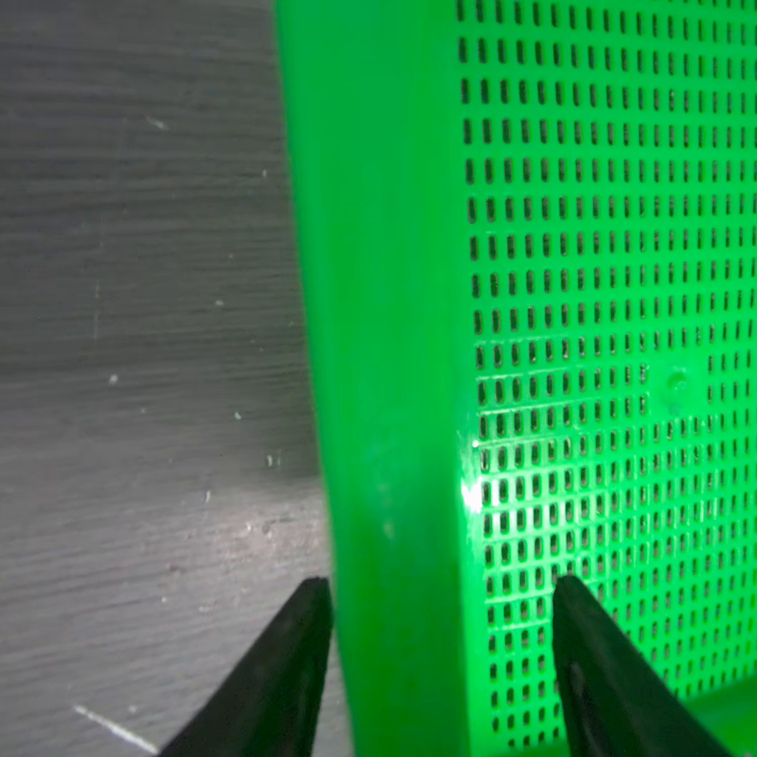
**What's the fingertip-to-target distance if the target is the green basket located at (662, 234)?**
14.4 centimeters

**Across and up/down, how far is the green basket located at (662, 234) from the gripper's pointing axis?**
right by 8.7 centimeters, then up by 5.6 centimeters

